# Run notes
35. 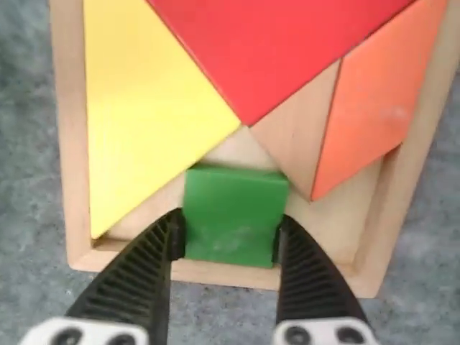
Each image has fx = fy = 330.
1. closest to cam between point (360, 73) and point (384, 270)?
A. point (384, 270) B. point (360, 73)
B
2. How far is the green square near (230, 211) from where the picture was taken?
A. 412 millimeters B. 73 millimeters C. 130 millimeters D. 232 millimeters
C
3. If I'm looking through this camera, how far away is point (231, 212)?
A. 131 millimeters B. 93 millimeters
A
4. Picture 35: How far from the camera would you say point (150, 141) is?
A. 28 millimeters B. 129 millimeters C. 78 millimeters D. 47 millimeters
B
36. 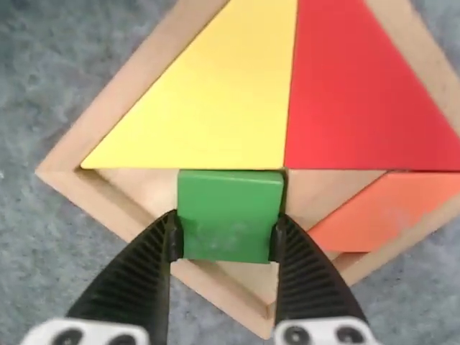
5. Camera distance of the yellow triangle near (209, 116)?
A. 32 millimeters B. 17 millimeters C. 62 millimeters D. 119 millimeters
D
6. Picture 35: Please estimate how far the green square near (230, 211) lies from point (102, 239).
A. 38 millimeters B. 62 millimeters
B
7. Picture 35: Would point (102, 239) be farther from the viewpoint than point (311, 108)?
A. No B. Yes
B
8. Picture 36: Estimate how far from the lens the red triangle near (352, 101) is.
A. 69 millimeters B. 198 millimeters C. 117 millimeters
C
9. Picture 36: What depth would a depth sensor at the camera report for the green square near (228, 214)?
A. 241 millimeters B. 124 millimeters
B
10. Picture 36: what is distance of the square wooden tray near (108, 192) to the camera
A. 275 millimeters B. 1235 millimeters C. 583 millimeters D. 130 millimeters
D
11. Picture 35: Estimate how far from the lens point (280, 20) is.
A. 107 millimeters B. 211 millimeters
A
